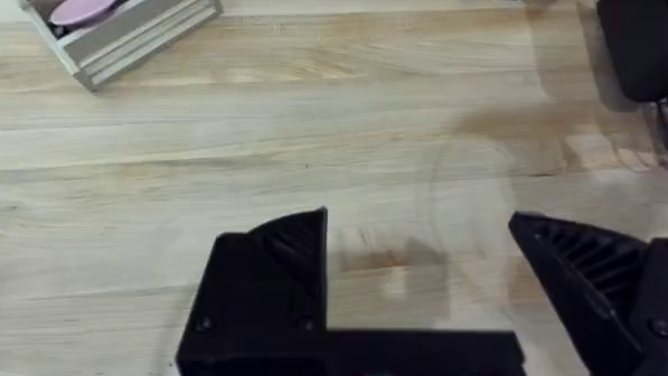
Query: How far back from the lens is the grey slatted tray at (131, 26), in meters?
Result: Close to 0.466 meters.
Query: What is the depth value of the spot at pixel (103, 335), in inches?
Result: The camera is 16.0 inches from the spot at pixel (103, 335).
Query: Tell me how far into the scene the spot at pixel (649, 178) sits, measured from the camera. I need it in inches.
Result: It's about 19.5 inches away.
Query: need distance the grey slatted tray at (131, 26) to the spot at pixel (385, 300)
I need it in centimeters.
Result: Roughly 42.1 centimeters.
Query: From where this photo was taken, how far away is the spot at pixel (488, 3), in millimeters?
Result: It's roughly 541 millimeters from the lens.
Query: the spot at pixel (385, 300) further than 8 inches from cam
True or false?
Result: true
